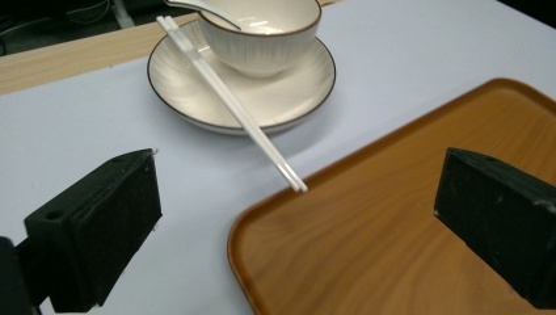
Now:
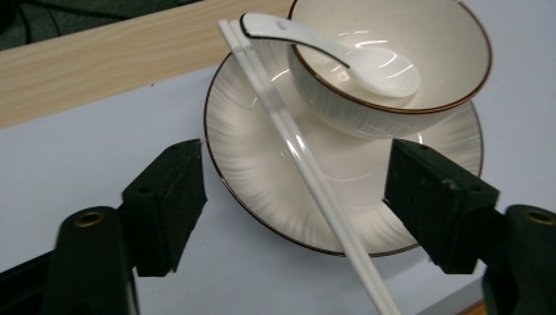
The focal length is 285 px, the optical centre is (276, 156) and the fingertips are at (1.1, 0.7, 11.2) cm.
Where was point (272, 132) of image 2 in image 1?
[201, 83]
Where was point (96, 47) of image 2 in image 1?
[65, 54]
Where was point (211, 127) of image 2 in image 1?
[156, 78]
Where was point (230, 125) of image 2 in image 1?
[170, 80]
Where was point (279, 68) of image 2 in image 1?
[201, 44]
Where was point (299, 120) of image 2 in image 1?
[220, 74]
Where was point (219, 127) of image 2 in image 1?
[162, 79]
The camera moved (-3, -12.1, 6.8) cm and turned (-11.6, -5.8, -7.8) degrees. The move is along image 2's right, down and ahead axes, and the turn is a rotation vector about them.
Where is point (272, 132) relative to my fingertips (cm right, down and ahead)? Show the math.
In image 1: (201, 83)
Lens distortion: small
Without the rotation = (201, 83) rotated by (11.6, 5.8, 7.8) degrees = (242, 11)
Parallax in y = 11 - 132 = -121 px
Pixels from centre = 11 - 156 = -145 px
Depth = (focal length * move down - pixels from centre * move ahead) / parallax = (285 * (-12.1) - (-145) * 6.8) / (-121) = (-3448.5 - (-986)) / (-121) = -2462.5 / (-121) = 20.4 cm
Right of the camera = (x - centre x) * depth / focal length = (272 - 276) * 20.4 / 285 = -0.3 cm
Down from the camera = (y - centre y) * depth / focal length = (132 - 156) * 20.4 / 285 = -1.7 cm
From the fingertips = (right, down, depth) - fingertips = (-0.3, -1.7, 20.4) - (1.1, 0.7, 11.2) = (-1.4, -2.4, 9.2) cm
Between the fingers? no
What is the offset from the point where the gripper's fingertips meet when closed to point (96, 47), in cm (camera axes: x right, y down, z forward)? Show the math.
In image 1: (65, 54)
Lens distortion: small
Without the rotation = (65, 54) rotated by (11.6, 5.8, 7.8) degrees = (107, -35)
Parallax in y = -35 - 47 = -82 px
Pixels from centre = -35 - 156 = -191 px
Depth = (focal length * move down - pixels from centre * move ahead) / parallax = (285 * (-12.1) - (-191) * 6.8) / (-82) = (-3448.5 - (-1298.8)) / (-82) = -2149.7 / (-82) = 26.2 cm
Right of the camera ~ -16.8 cm
Down from the camera ~ -10.2 cm
From the fingertips = (right, down, depth) - fingertips = (-16.8, -10.2, 26.2) - (1.1, 0.7, 11.2) = (-17.9, -10.9, 15.0) cm
Between the fingers? no
